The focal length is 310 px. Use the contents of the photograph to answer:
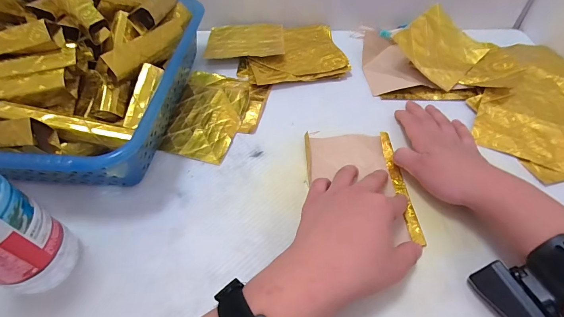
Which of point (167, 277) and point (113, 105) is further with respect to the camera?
point (113, 105)

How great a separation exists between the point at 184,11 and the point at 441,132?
0.40 metres

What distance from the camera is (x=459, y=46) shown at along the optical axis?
0.48 m

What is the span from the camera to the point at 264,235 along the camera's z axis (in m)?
0.32

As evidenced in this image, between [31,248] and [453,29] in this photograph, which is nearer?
[31,248]

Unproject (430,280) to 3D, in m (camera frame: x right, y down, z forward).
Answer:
(0.141, 0.115, 0.290)

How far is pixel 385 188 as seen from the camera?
13.81 inches

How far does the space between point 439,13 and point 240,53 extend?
0.33 m

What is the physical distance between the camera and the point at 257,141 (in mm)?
403

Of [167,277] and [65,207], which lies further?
[65,207]

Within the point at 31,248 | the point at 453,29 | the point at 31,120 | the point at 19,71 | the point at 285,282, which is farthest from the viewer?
the point at 453,29

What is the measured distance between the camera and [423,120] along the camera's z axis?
1.271ft

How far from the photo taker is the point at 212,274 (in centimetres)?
29.7

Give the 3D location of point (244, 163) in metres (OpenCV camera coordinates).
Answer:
(-0.046, 0.006, 0.381)

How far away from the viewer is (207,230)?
32.5 centimetres

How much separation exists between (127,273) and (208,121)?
0.21 metres

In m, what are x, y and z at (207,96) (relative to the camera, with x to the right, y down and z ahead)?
(-0.109, -0.090, 0.447)

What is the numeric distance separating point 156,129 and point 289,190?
0.17 m

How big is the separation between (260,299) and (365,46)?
0.45 meters

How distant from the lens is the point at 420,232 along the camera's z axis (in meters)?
0.32

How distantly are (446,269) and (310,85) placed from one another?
0.30m

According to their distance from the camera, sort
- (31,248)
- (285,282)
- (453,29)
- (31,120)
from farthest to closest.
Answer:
(453,29) > (31,120) > (31,248) > (285,282)

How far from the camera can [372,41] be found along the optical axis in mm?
528
